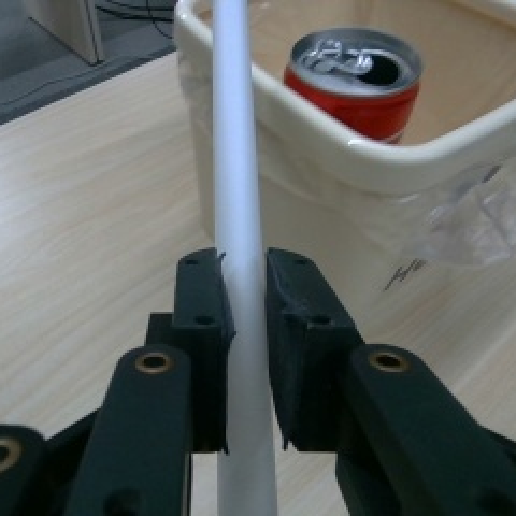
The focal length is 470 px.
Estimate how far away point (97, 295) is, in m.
0.307
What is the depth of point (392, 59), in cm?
19.5
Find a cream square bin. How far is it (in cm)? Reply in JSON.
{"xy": [375, 207], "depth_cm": 18.0}
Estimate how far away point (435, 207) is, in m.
0.195
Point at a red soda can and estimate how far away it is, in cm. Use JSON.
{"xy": [353, 69], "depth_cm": 19.1}
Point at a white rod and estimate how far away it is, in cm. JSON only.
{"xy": [248, 463], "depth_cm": 8.8}
